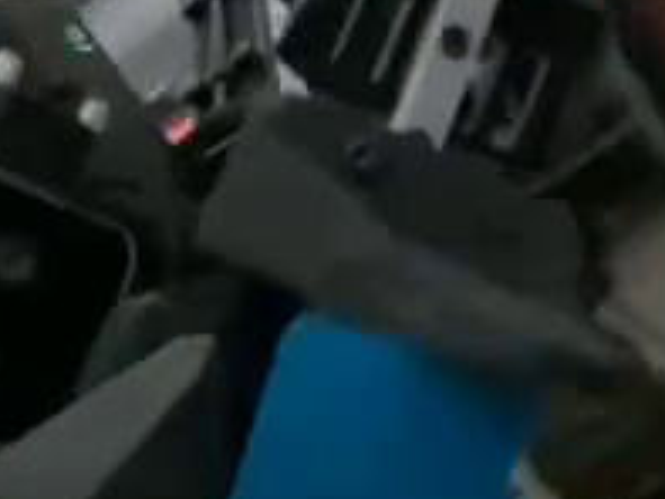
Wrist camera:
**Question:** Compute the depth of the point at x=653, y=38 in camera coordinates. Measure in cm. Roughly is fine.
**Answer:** 367

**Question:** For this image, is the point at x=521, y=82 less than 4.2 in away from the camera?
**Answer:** No

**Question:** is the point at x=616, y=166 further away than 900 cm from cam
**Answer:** No

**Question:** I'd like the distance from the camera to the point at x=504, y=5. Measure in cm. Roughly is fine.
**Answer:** 21

